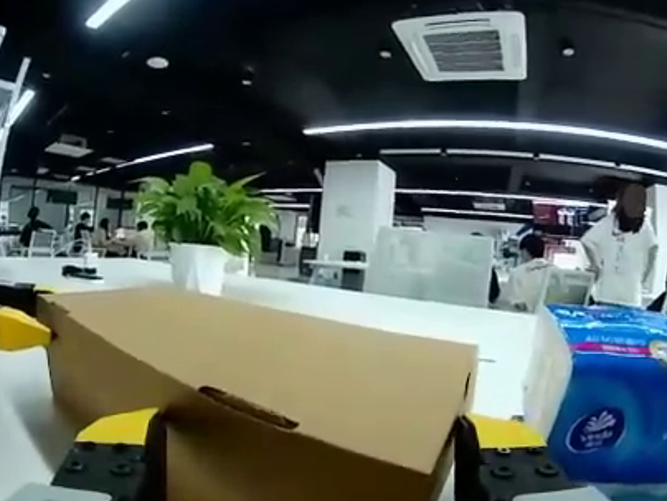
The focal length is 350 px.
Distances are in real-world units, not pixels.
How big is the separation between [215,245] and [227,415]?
0.778m

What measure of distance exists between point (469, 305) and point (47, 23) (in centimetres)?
375.2

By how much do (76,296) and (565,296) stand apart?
274.0cm

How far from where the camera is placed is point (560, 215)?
9.781 feet

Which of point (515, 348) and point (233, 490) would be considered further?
point (515, 348)

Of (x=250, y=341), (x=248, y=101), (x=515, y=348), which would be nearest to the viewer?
(x=250, y=341)

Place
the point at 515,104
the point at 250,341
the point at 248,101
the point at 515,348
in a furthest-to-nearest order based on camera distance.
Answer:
the point at 248,101, the point at 515,104, the point at 515,348, the point at 250,341

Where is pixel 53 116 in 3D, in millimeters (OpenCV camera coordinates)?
(-3918, -1984, 3481)

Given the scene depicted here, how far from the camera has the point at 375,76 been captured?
318.8 cm

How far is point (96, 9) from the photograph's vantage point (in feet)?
5.574

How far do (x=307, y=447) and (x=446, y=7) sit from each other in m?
2.815

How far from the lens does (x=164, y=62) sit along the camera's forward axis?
9.416ft

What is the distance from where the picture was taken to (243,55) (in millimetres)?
2886

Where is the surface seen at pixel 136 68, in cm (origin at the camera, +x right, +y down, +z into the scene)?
(-204.9, -198.3, 290.5)

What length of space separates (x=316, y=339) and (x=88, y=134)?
230.78 inches

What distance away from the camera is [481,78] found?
262.4 cm

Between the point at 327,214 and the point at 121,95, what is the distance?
12.343 feet

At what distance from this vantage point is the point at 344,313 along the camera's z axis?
2.635 ft

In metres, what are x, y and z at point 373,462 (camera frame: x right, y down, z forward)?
(0.011, 0.053, 0.076)

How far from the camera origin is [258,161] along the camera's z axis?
5.267 m

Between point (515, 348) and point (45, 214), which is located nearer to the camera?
point (515, 348)

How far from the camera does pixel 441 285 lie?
1.174m

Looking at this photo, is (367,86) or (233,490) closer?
(233,490)
